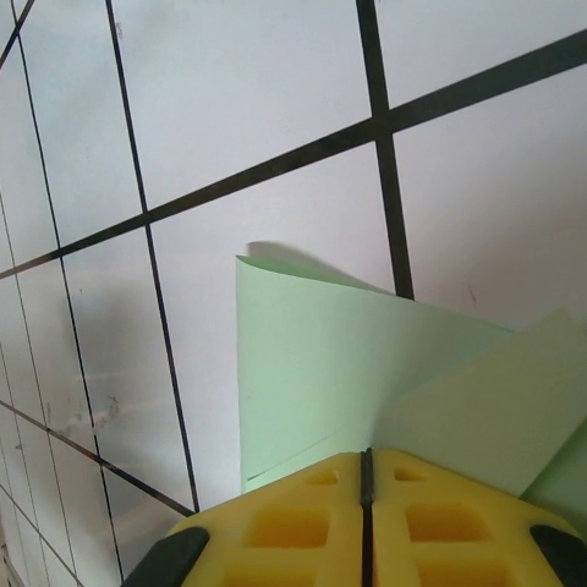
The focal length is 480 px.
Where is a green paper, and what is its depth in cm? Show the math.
Position in the image: (495, 418)
Endpoints: (465, 362), (533, 480)
Apparent span = √((533 - 465)² + (480 - 362)²) = 136 px
True span ≈ 2.0 cm
Distance from the camera = focal length × true span / apparent span = 480 × 2.0 / 136 = 7.1 cm
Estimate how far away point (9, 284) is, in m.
0.31
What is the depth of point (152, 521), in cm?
19.2
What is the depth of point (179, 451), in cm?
16.3
